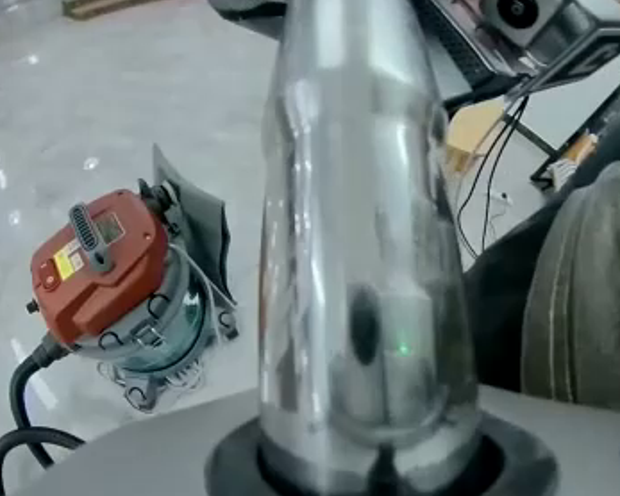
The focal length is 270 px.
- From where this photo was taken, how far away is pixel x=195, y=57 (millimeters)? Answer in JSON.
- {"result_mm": 1657}
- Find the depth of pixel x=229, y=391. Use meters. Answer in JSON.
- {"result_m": 0.701}
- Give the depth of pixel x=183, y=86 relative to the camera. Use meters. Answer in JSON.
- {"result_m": 1.437}
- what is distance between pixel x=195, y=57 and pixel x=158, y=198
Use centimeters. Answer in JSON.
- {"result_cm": 174.1}
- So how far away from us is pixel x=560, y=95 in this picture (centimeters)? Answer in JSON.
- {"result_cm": 165.0}
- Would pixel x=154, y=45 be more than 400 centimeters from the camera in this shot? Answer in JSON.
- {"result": false}
